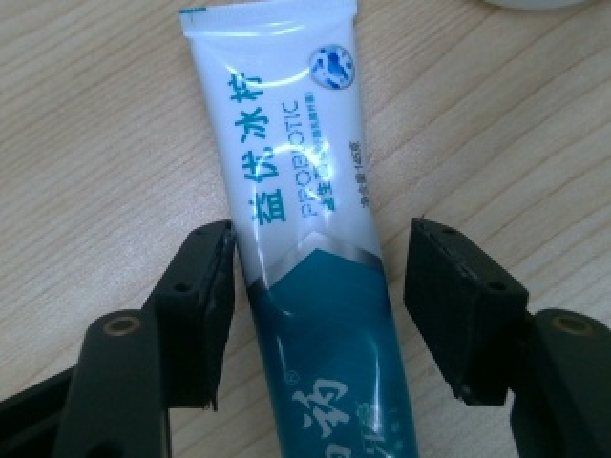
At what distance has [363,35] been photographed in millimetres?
116

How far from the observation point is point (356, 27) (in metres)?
0.116

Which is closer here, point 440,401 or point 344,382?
point 344,382

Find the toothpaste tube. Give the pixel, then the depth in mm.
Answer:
(308, 258), 100 mm

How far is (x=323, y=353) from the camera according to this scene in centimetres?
9.9

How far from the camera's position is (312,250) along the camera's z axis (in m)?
0.101

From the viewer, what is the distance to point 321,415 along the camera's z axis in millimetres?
98

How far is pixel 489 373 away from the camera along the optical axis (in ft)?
0.246

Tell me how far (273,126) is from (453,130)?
51 mm

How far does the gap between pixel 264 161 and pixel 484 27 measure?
0.072 meters

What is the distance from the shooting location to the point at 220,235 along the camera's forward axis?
9.7 centimetres

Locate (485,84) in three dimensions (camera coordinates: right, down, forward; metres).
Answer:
(0.049, -0.040, 0.117)

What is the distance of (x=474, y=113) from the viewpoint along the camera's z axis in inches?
4.60

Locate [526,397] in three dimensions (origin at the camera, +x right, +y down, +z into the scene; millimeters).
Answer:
(35, 27, 68)

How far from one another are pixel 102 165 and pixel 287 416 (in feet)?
0.283

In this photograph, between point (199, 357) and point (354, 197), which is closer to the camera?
point (199, 357)

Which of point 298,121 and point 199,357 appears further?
point 298,121

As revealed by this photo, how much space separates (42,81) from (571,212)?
0.155m
